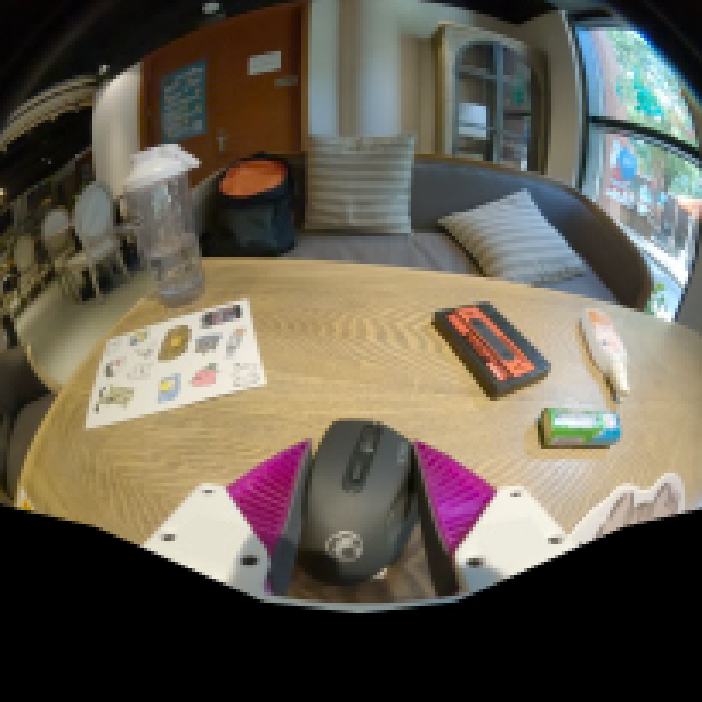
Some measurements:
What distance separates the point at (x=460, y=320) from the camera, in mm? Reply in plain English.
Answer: The point at (x=460, y=320) sits 306 mm from the camera.
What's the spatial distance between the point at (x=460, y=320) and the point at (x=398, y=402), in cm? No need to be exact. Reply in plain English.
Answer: The Euclidean distance from the point at (x=460, y=320) to the point at (x=398, y=402) measures 12 cm.
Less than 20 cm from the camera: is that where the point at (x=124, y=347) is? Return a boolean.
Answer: false
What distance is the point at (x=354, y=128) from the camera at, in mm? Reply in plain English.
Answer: Measured from the camera, the point at (x=354, y=128) is 1964 mm away.
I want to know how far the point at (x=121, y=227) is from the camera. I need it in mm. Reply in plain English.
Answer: In this image, the depth of the point at (x=121, y=227) is roughly 2145 mm.
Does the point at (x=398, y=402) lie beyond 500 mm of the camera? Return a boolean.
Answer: false
